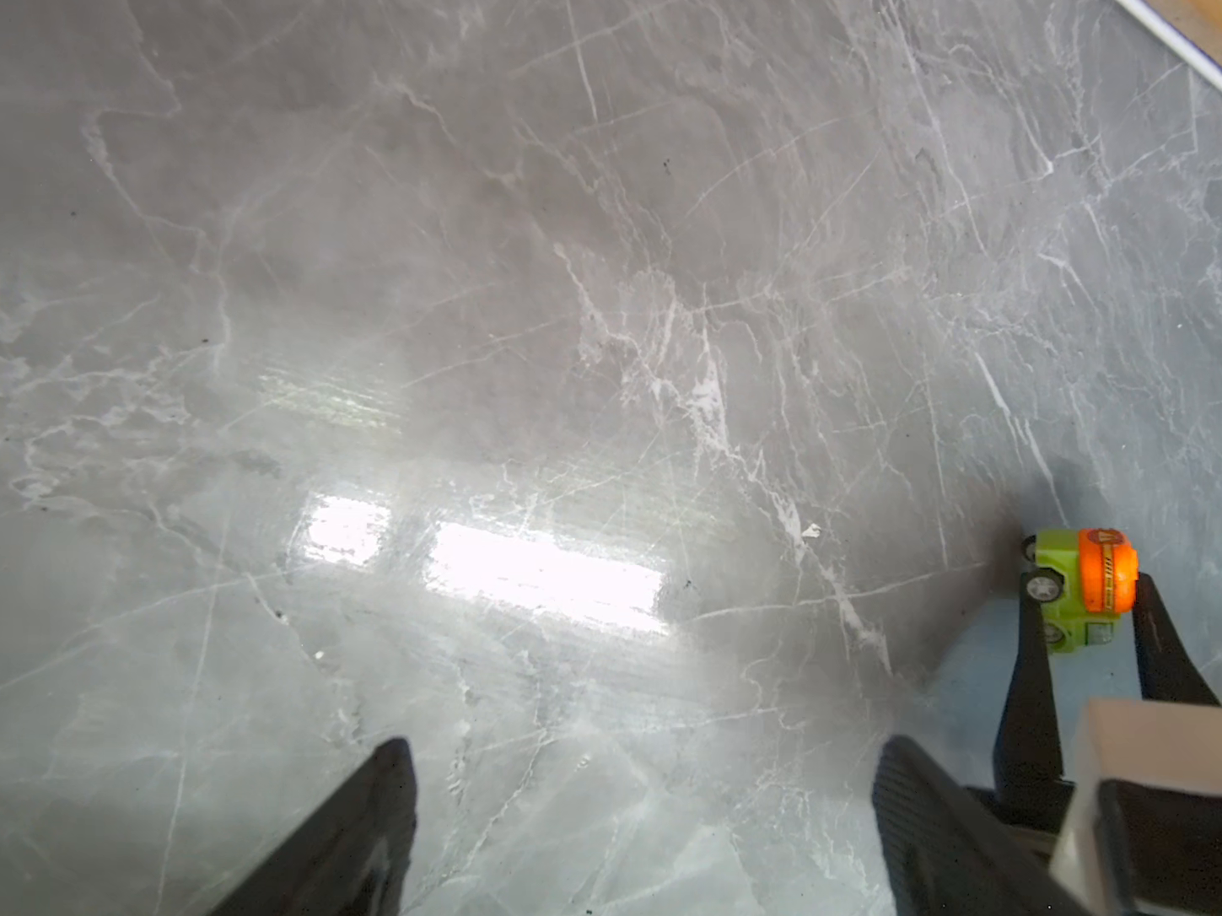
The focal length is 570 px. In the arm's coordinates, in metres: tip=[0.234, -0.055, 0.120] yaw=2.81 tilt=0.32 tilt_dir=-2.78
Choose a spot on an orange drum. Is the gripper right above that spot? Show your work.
Orange drum: pixel (1106, 550)
Spot straight below the gripper: (565, 516)
Offset right in the image ~ 0.206 m
Offset up in the image ~ -0.020 m
Image right, in the arm's axes = (cos(yaw), sin(yaw)) = (cos(2.81), sin(2.81)) = (-0.946, 0.326)
Image up, in the arm's axes = (-sin(yaw), cos(yaw)) = (-0.326, -0.946)
Move = offset right * image right + offset up * image up = 0.206 * (-0.946, 0.326) + (-0.020) * (-0.326, -0.946) = (-0.188, 0.086) m
Target = tip + move = (0.234, -0.055) + (-0.188, 0.086) = (0.046, 0.031) m
Distance to move = sqrt((-0.188)**2 + 0.086**2) = 0.207 m
Lined up (within 0.02 m)? 0.207 >= 0.02, so no
